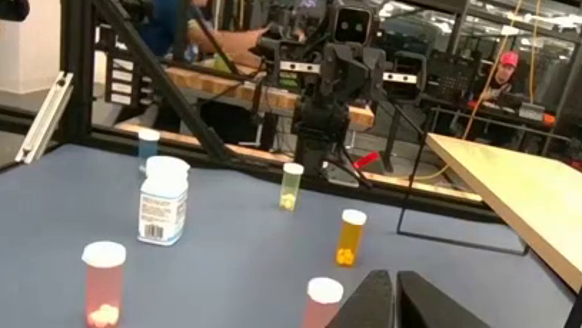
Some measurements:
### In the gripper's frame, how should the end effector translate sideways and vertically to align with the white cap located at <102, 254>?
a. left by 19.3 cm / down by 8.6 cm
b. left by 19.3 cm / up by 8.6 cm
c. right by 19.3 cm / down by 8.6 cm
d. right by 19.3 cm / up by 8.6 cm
a

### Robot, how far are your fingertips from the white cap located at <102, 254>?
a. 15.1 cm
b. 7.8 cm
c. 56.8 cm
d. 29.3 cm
d

